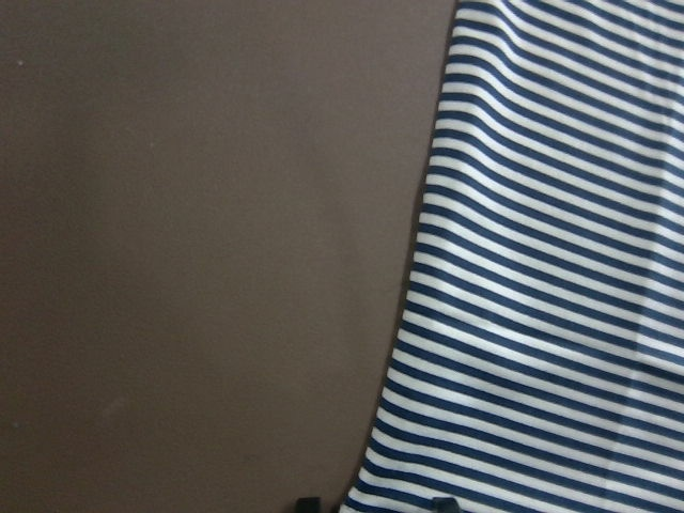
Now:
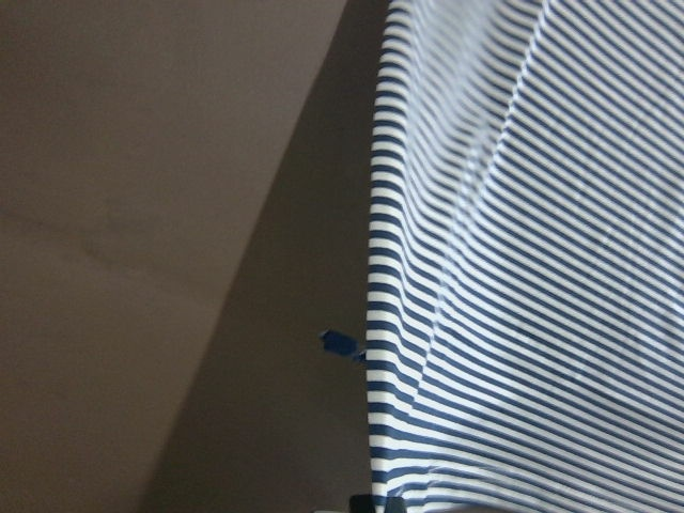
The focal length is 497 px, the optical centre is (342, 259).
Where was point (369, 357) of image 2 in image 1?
moved
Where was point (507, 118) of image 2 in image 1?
out of view
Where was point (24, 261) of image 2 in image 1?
out of view
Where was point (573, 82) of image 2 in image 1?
out of view
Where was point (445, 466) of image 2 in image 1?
out of view
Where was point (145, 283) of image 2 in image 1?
out of view
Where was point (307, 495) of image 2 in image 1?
out of view
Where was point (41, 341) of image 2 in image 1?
out of view
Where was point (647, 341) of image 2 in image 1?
out of view
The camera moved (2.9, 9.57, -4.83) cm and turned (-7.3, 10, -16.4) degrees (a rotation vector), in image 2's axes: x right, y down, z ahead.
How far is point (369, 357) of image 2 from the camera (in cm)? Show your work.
Match in image 1: it moved, so can't triangulate
Depth by eye: about 16.8 cm
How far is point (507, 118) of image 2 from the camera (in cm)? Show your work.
Match in image 1: out of view, so can't triangulate
Depth by eye: about 24.8 cm
